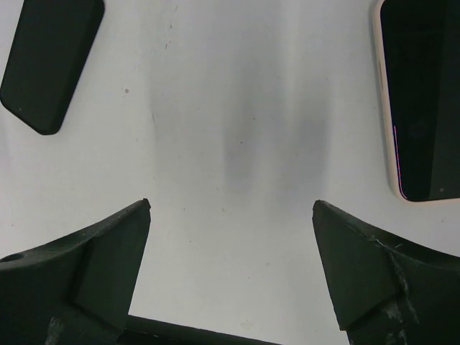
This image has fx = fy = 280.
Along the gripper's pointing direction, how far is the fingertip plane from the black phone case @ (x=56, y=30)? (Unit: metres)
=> 0.190 m from the fingertips.
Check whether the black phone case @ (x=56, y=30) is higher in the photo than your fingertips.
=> Yes.
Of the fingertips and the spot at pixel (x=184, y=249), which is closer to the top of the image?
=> The fingertips are closer to the top edge than the spot at pixel (x=184, y=249).
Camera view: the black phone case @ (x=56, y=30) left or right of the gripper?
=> I'm going with left.
